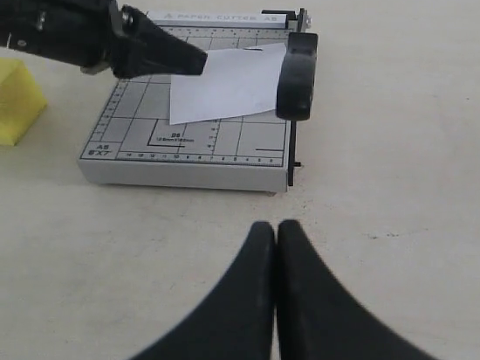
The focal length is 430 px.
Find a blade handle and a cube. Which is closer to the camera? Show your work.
Blade handle: at (297, 77), depth ≈ 23.0 cm
Cube: at (17, 102), depth ≈ 41.7 cm
Comparison: 23.0 < 41.7
Answer: blade handle
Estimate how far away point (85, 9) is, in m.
0.31
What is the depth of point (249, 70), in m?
0.44
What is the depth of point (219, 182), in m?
0.37
